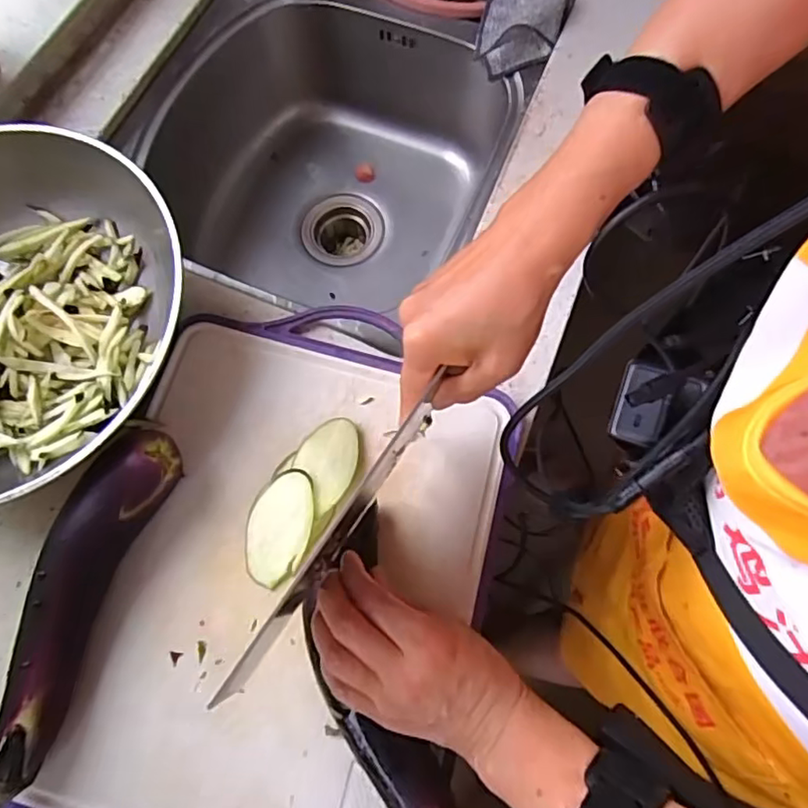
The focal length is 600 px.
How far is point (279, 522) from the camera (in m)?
0.444
